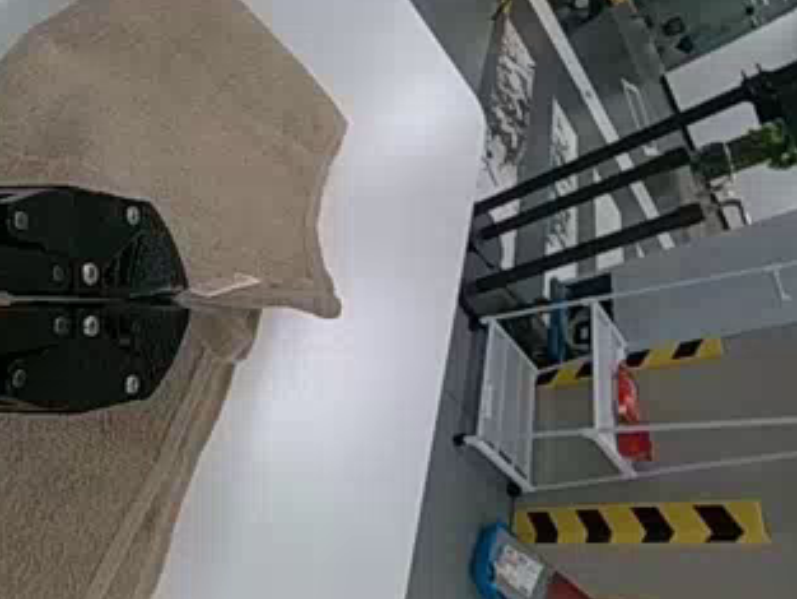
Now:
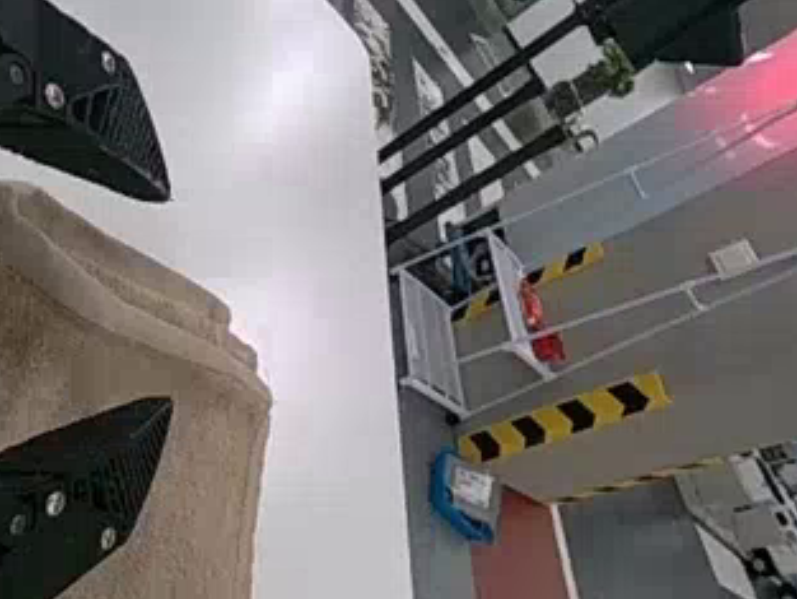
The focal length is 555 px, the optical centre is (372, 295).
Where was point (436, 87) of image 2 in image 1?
[573, 133]
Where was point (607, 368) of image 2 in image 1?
[699, 483]
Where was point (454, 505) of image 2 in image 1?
[494, 585]
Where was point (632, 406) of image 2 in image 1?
[721, 534]
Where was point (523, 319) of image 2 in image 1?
[612, 406]
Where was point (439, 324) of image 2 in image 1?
[521, 387]
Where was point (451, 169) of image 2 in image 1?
[572, 224]
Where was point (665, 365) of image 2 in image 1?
[771, 498]
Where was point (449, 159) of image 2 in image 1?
[572, 213]
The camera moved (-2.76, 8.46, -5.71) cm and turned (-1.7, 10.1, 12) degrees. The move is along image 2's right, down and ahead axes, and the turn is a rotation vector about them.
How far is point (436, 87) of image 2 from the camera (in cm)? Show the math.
Match in image 1: (573, 133)
Lens distortion: small
Corrected for the turn = (573, 133) rotated by (1.7, -10.1, -12) degrees = (432, 95)
Shift in y = 95 - 87 = 8 px, too small to triangulate
Depth ≈ 451.2 cm
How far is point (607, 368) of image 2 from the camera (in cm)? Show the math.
Match in image 1: (699, 483)
Lens distortion: small
Corrected for the turn = (699, 483) rotated by (1.7, -10.1, -12) degrees = (604, 394)
Shift in y = 394 - 368 = 26 px
Pixels from centre = 394 - 295 = 99 px
Depth = (focal length · move down - pixels from centre · move ahead) / shift = (555 · 8.46 - 99 · (-5.71)) / 26 = (4695.3 - (-565.29)) / 26 = 5260.59 / 26 = 202.3 cm
